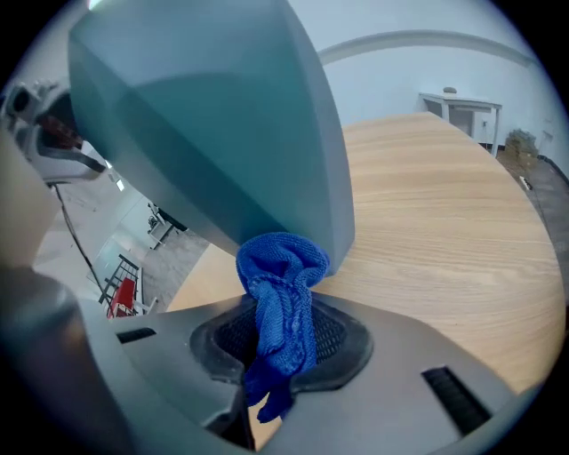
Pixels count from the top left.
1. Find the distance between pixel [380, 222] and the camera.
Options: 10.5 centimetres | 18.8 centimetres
18.8 centimetres
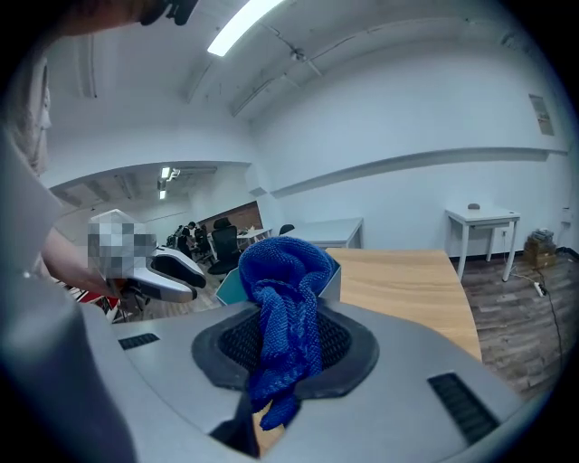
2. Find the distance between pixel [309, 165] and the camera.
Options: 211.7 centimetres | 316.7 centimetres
211.7 centimetres
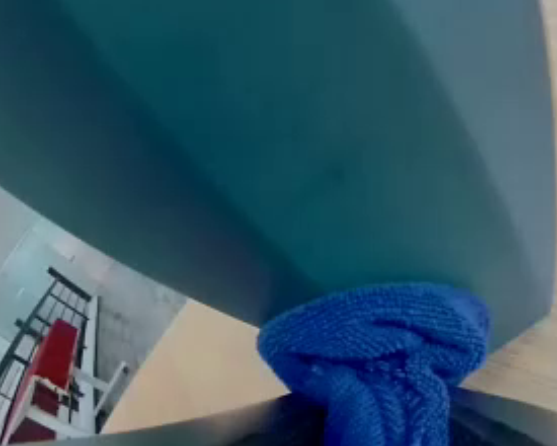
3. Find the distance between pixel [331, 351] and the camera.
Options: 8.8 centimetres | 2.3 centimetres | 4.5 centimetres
8.8 centimetres
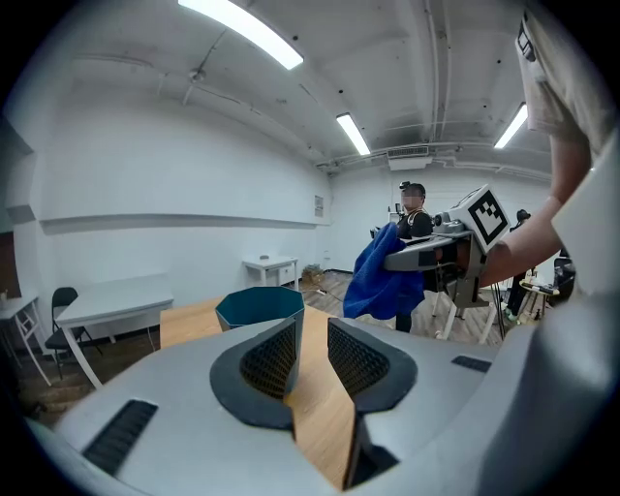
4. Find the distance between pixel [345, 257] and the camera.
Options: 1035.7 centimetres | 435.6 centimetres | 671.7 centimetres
435.6 centimetres
